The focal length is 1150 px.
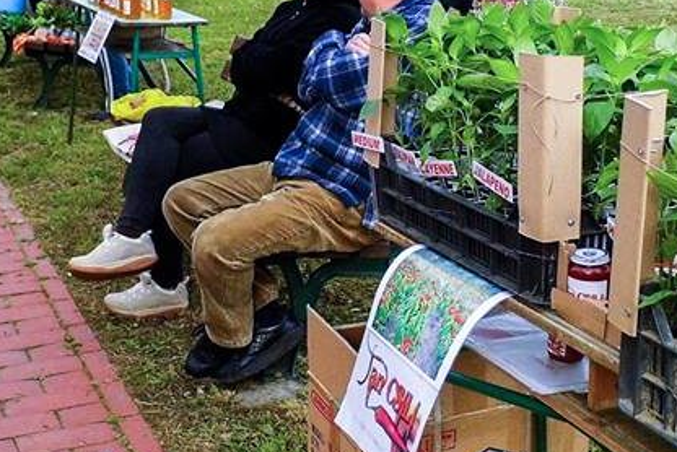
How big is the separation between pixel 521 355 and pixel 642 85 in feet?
2.30

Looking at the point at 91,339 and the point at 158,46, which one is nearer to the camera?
the point at 91,339

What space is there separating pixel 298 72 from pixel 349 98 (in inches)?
23.5

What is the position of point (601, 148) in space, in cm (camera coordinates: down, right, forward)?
(-15, 52, 225)

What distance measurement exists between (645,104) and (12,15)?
7.41m

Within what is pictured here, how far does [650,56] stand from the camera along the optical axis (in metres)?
2.38

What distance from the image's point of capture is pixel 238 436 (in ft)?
12.1

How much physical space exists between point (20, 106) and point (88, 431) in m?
4.98

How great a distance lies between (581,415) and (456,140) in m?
0.71

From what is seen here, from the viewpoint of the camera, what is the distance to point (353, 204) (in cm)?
368

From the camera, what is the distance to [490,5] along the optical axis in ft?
9.39

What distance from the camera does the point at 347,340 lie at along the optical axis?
118 inches

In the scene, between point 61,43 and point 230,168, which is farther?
point 61,43

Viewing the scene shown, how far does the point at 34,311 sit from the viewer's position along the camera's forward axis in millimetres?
4725

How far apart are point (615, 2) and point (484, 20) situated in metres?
11.5

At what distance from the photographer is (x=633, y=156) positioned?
1.86m

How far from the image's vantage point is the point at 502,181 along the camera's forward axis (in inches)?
93.8

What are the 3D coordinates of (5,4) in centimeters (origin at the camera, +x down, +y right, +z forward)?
(-164, -244, 849)

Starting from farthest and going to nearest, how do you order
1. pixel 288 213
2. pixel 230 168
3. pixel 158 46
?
pixel 158 46
pixel 230 168
pixel 288 213

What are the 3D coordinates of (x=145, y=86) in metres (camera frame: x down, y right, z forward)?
(-1.00, -1.38, 8.28)

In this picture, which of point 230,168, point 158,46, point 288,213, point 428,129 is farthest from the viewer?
point 158,46

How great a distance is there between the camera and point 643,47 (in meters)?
2.47

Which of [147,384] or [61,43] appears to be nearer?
[147,384]
